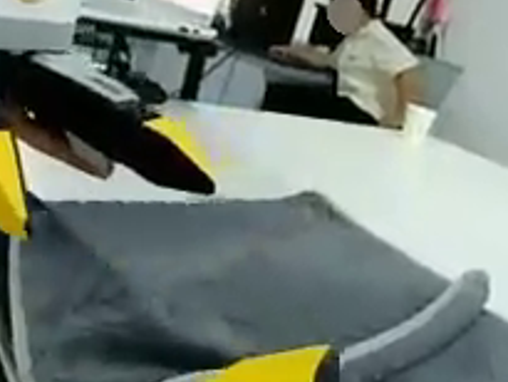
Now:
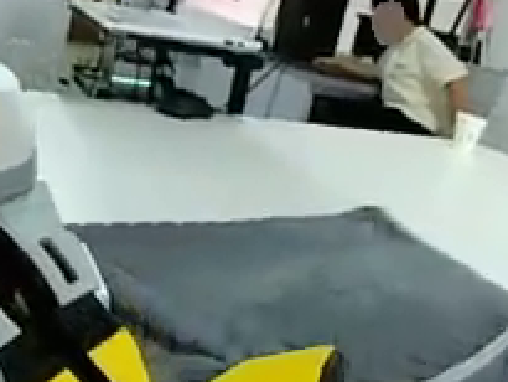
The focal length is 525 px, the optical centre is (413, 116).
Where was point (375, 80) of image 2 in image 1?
[329, 70]
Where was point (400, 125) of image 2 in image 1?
[351, 115]
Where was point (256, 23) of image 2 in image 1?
[212, 11]
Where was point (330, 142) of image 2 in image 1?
[281, 130]
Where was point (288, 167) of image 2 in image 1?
[238, 152]
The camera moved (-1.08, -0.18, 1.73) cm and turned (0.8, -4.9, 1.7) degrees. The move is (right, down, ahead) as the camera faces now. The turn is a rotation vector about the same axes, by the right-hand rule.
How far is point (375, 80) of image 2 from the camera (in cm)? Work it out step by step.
Same point in image 1: (329, 70)
Lens distortion: small
Corrected for the turn = (329, 70) rotated by (-0.8, 4.9, -1.7) degrees = (373, 80)
Parallax in x = 373 - 375 = -2 px, too small to triangulate
Depth by eye ≈ 267.5 cm
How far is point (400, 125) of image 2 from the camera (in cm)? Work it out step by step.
Same point in image 1: (351, 115)
Lens distortion: small
Corrected for the turn = (351, 115) rotated by (-0.8, 4.9, -1.7) degrees = (396, 123)
Parallax in x = 396 - 400 = -4 px, too small to triangulate
Depth by eye ≈ 250.2 cm
